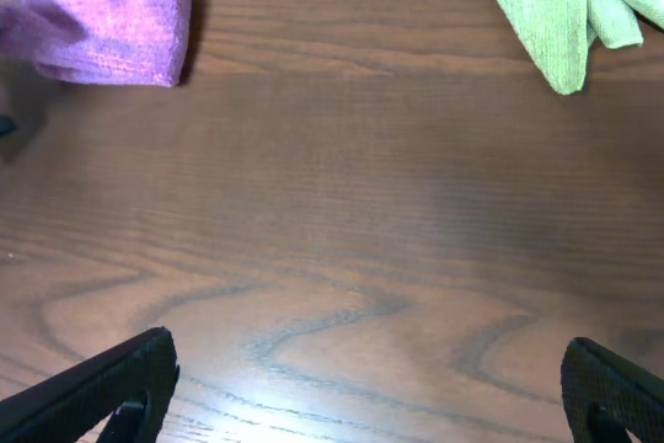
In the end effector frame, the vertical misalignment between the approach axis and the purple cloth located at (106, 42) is 0.07 m up.
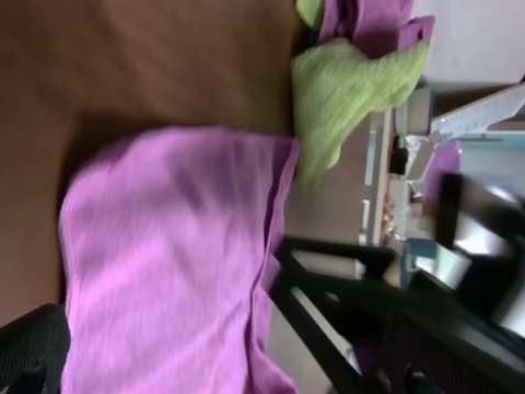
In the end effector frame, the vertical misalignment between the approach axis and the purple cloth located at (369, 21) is 0.08 m up.
